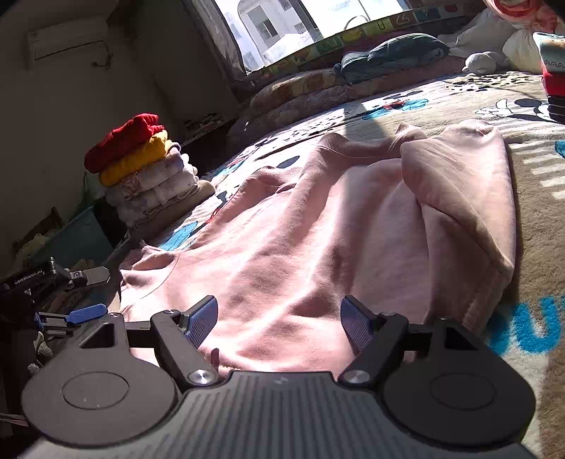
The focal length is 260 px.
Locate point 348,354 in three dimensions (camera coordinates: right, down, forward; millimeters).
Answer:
(34, 58, 121)

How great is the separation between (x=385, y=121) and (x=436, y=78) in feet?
2.273

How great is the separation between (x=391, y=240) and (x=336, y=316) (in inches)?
2.75

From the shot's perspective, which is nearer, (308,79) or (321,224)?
(321,224)

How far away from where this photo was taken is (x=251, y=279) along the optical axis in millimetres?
201

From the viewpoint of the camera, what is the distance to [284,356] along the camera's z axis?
138 millimetres

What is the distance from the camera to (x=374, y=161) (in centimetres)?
30.7

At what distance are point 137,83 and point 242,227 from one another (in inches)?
93.00

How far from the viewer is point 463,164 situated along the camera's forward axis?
0.171 m

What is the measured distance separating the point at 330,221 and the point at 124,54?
2.686 meters

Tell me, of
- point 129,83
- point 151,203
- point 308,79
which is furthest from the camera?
point 129,83

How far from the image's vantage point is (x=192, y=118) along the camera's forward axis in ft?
6.747

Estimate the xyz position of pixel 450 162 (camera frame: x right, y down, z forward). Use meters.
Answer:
(0.131, -0.058, 0.165)

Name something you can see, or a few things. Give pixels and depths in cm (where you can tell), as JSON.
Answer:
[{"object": "Mickey Mouse blanket", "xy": [441, 92]}, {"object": "pink sweatshirt", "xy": [318, 230], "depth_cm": 23.0}]

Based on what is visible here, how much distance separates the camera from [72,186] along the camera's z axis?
135.4cm

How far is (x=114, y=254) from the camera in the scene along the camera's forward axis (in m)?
0.663

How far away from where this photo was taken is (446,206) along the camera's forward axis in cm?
11.9

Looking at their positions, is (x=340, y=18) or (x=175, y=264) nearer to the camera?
(x=175, y=264)
